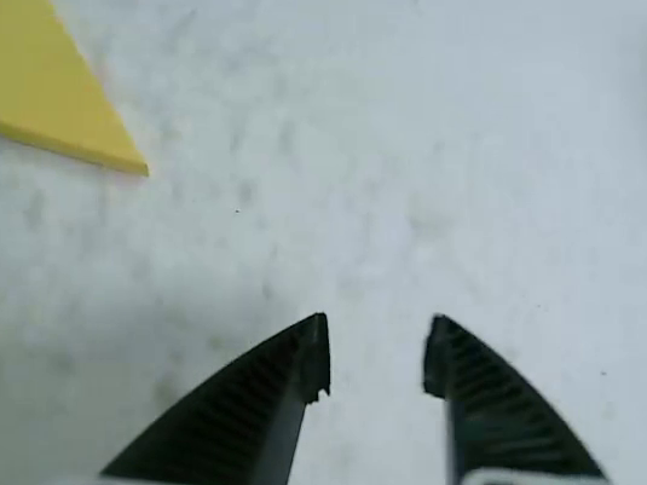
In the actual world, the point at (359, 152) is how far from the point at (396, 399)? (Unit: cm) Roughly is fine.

Roughly 9 centimeters.

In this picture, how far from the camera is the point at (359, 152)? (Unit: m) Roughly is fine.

Roughly 0.20 meters.

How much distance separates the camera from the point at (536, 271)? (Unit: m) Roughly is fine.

Roughly 0.20 meters.

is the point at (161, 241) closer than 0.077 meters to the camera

No.

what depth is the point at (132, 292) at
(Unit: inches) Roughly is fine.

Roughly 7 inches.

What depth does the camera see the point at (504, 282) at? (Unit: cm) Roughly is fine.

Roughly 19 centimeters.

